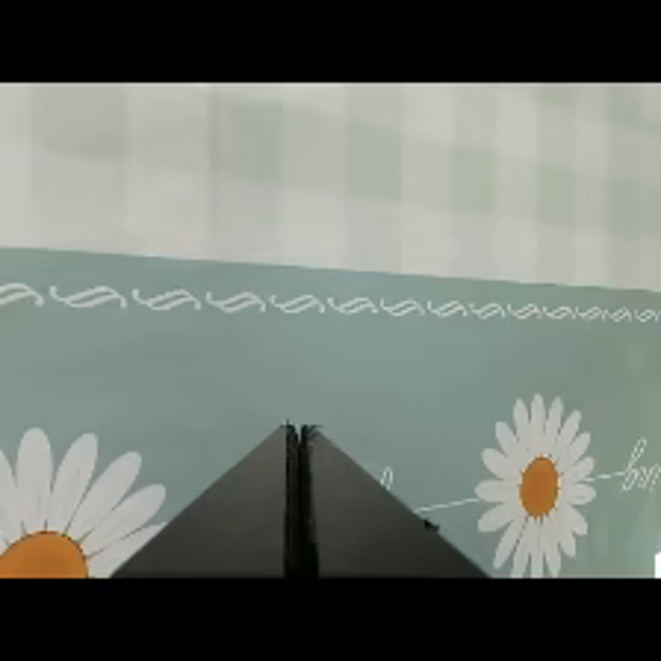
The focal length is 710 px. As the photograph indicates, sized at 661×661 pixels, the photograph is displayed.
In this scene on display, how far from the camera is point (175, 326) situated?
0.316 metres

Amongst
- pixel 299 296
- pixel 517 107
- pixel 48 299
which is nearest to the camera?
pixel 48 299

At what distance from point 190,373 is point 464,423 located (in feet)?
0.591

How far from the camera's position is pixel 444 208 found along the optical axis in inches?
16.11

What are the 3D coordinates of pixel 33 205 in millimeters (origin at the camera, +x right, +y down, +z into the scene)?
(-109, -54, 281)

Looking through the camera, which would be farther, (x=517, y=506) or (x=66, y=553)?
(x=517, y=506)

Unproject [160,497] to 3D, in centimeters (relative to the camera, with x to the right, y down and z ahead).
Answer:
(-6.5, 6.8, 31.1)

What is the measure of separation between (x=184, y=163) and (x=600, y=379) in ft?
1.094

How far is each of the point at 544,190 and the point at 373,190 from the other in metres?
0.144

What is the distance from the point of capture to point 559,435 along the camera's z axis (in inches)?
18.54

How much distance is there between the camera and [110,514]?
298 mm

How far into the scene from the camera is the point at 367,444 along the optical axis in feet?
1.240

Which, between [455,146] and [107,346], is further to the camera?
[455,146]

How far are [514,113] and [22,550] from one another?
36.8 centimetres

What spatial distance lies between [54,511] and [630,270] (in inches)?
16.78

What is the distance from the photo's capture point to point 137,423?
1.002ft

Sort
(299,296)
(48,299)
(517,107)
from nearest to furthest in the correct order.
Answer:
(48,299), (299,296), (517,107)

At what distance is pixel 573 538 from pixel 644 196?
256 mm

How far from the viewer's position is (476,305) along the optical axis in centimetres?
42.6

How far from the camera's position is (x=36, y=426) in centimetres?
28.1

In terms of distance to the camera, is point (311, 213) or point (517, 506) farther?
point (517, 506)

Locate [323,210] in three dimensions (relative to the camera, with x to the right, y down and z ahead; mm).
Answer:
(8, -67, 361)

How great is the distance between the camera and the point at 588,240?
0.487 metres
